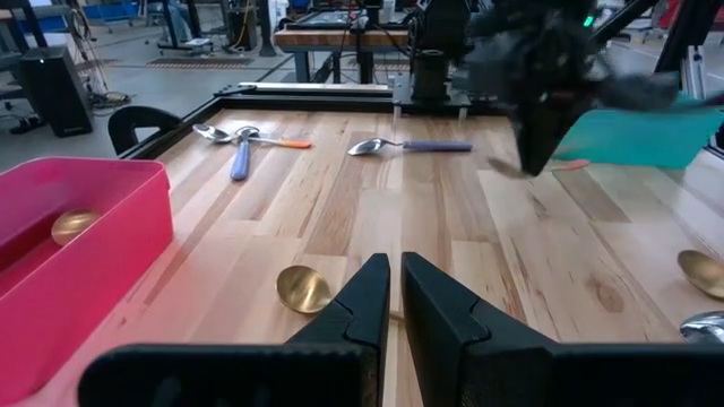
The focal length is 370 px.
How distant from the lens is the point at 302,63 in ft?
5.302

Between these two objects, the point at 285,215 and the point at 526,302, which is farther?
the point at 285,215

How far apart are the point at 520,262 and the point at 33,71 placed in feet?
11.613

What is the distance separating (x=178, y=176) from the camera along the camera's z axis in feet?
1.378

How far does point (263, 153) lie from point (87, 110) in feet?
10.708

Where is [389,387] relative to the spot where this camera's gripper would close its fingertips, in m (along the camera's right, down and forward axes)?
(0.004, 0.083, 0.096)

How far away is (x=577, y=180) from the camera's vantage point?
411 mm

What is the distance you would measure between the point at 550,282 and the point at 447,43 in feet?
1.335

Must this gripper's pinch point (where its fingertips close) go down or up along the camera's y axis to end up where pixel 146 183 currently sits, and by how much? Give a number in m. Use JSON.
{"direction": "up", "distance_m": 0.036}

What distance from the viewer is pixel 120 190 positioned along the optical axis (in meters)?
0.315

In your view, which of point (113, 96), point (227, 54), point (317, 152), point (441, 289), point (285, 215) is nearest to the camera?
point (441, 289)

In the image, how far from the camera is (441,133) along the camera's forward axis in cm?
53.0

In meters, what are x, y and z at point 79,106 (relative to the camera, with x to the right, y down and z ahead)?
(-2.203, -0.775, 2.804)

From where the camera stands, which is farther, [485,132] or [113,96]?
[113,96]

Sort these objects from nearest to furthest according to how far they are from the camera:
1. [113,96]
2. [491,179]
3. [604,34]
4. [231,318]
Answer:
[231,318] → [491,179] → [604,34] → [113,96]

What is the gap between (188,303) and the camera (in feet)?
0.848

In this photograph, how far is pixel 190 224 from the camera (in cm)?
34.1

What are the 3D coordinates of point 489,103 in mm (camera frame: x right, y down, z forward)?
(201, -167, 589)

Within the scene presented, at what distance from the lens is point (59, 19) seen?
12.159 feet

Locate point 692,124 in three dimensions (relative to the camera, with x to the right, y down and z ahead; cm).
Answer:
(36.3, -9.1, 40.1)

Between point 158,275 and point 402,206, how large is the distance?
22.1 centimetres

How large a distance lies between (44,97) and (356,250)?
11.347ft

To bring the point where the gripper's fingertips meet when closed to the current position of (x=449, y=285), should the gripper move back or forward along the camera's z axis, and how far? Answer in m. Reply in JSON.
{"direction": "back", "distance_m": 0.028}

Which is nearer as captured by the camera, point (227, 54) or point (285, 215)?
point (285, 215)

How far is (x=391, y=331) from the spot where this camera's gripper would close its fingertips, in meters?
0.142

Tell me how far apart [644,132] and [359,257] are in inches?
14.50

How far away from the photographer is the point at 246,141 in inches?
19.41
